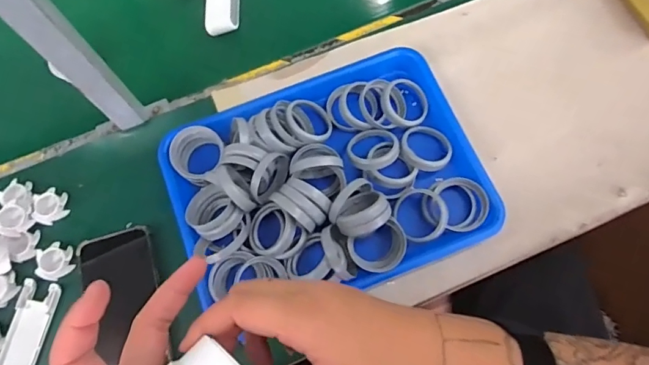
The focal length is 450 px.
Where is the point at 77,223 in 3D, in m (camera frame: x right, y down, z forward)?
(-0.293, 0.049, 0.534)

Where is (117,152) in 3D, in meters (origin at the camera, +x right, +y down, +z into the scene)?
(-0.255, -0.037, 0.556)

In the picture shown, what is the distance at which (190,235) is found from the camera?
0.494 metres

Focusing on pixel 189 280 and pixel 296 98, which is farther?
pixel 296 98

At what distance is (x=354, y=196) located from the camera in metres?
0.508

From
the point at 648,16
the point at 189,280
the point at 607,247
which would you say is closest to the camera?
the point at 189,280

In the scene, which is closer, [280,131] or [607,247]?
[280,131]

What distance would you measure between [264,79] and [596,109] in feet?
1.348

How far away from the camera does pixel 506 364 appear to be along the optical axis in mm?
261

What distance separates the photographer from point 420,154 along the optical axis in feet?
1.759

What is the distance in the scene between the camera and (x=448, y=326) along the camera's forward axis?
27.5cm

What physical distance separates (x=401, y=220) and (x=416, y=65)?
19.1 cm

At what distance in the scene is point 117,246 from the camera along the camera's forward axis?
510 mm

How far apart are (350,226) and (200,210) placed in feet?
0.567

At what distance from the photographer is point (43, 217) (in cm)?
52.7

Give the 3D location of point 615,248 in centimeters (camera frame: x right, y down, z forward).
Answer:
(74.2, 16.7, 114.8)

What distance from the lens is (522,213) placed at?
508mm

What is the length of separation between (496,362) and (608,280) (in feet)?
3.702

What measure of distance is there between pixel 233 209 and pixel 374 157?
16.8 cm

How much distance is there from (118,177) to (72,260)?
10.7cm

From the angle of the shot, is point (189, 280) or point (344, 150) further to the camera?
point (344, 150)

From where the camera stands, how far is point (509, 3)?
1.978ft

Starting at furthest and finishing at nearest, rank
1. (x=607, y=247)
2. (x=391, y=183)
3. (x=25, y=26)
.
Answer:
(x=607, y=247), (x=391, y=183), (x=25, y=26)
